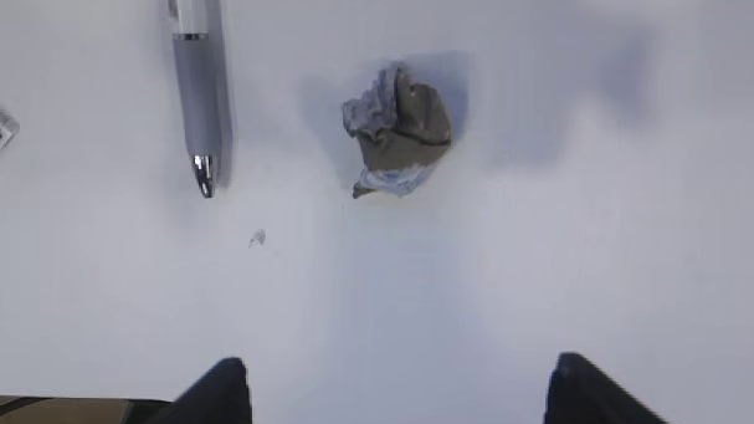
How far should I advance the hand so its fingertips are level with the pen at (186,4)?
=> Approximately 12 cm.
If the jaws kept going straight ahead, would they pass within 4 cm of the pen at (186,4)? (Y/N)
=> N
